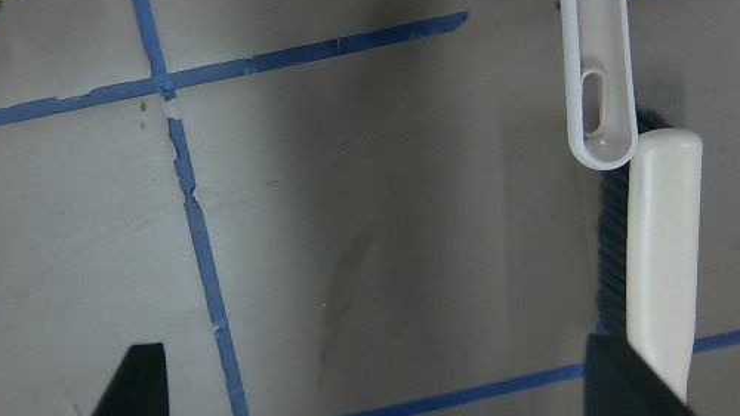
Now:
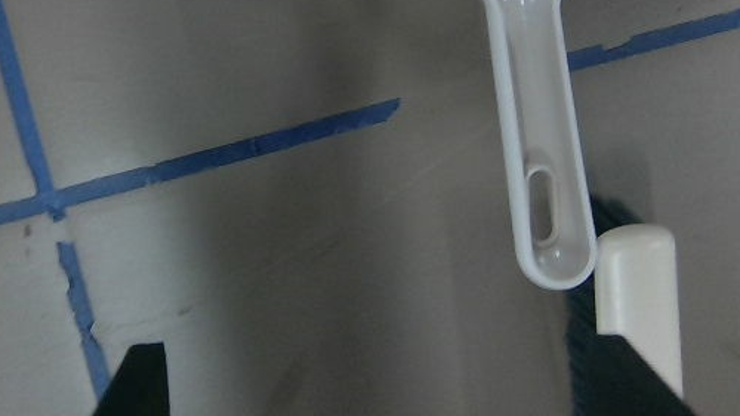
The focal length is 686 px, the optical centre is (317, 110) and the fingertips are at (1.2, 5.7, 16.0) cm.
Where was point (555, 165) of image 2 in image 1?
[607, 69]
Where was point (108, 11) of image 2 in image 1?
out of view
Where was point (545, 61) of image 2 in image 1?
out of view
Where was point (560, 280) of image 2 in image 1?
[603, 162]
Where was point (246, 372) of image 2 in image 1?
[321, 238]
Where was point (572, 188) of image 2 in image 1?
[620, 90]
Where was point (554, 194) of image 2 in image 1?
[603, 94]
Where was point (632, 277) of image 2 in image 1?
[663, 171]
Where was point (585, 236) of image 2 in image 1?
[628, 129]
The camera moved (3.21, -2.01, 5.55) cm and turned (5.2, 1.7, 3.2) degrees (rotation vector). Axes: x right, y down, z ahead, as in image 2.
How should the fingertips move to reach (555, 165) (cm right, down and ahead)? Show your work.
In image 1: (607, 69)
Lens distortion: small
Corrected for the turn = (607, 69) rotated by (-5.2, -1.7, -3.2) degrees = (582, 116)
Disparity in y = 116 - 165 = -49 px
Pixels from centre = 116 - 110 = 6 px
Depth = (focal length · move down - pixels from centre · move ahead) / disparity = (686 · (-2.01) - 6 · 5.55) / (-49) = (-1378.86 - 33.3) / (-49) = -1412.16 / (-49) = 28.8 cm
Right of the camera = (x - centre x) · depth / focal length = (555 - 317) · 28.8 / 686 = 10.0 cm
Down from the camera = (y - centre y) · depth / focal length = (165 - 110) · 28.8 / 686 = 2.3 cm
From the fingertips = (right, down, depth) - fingertips = (10.0, 2.3, 28.8) - (1.2, 5.7, 16.0) = (8.8, -3.4, 12.8) cm
Between the fingers? no
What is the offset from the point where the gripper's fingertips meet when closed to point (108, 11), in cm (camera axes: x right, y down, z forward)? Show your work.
In image 1: out of view, so can't triangulate
Depth by eye ≈ 34.3 cm
Right of the camera = (x - centre x) · depth / focal length = (108 - 317) · 34.3 / 686 = -10.4 cm
Down from the camera = (y - centre y) · depth / focal length = (11 - 110) · 34.3 / 686 = -5.0 cm
From the fingertips = (right, down, depth) - fingertips = (-10.4, -5.0, 34.3) - (1.2, 5.7, 16.0) = (-11.6, -10.7, 18.3) cm
Between the fingers? no
